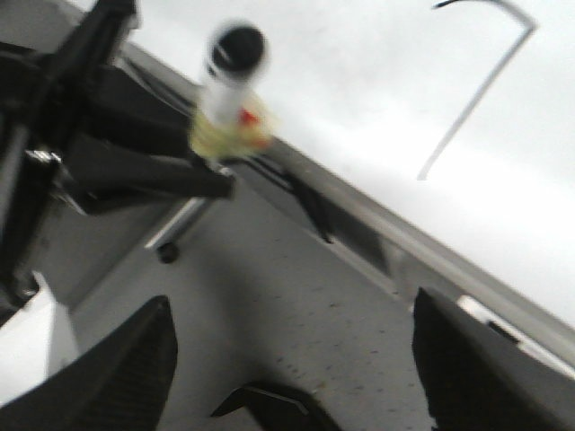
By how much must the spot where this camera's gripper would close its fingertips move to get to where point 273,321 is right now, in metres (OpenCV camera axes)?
(-0.049, 0.285, 1.096)

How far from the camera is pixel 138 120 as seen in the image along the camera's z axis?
20.0cm

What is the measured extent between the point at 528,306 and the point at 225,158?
188mm

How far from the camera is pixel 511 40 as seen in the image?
0.708 ft

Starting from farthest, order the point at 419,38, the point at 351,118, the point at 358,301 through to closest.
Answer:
the point at 358,301 → the point at 351,118 → the point at 419,38

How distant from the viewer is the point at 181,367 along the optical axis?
4.053 ft

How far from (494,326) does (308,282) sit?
2.815 feet

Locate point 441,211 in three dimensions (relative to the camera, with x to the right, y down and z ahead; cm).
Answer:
(9.2, 0.3, 27.0)

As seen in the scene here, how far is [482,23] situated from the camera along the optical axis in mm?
223

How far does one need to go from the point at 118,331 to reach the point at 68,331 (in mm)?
477

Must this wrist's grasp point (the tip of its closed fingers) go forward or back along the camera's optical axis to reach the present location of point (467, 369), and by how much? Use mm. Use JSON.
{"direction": "back", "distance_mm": 34}

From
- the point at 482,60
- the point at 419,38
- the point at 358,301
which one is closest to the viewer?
the point at 482,60

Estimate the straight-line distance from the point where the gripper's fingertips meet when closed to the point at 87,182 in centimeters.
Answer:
12.2

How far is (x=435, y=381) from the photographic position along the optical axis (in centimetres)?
10.0

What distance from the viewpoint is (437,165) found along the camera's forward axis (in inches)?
10.35

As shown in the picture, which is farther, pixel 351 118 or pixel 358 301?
pixel 358 301

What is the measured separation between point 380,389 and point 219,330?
1.540 feet

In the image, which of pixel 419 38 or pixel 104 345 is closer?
pixel 104 345

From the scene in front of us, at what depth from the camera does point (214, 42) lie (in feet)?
0.417

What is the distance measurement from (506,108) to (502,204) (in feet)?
0.170

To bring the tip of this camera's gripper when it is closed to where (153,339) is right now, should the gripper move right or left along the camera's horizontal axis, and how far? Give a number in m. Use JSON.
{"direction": "left", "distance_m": 0.031}

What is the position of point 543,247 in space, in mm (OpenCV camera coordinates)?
(132, 22, 233)

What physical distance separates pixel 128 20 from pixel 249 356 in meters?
1.088

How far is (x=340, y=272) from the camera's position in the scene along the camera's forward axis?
1210 millimetres

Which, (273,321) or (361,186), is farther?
(273,321)

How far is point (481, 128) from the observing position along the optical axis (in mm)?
238

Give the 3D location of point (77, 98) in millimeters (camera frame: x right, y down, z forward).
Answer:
(-92, -46, 190)
